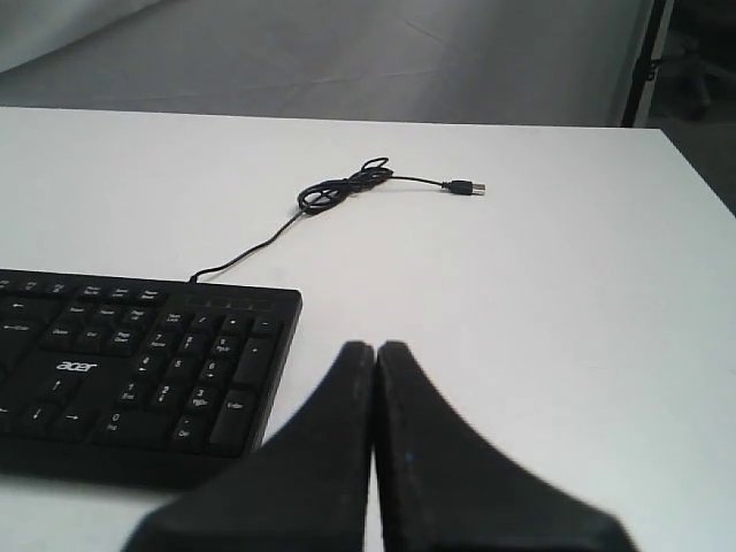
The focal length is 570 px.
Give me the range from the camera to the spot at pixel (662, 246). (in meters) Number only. 0.465
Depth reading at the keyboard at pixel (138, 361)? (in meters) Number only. 0.315
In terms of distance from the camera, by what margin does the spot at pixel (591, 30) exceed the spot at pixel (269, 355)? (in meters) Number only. 0.724
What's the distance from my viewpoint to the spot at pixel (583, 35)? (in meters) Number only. 1.049
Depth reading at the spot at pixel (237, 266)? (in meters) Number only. 0.435
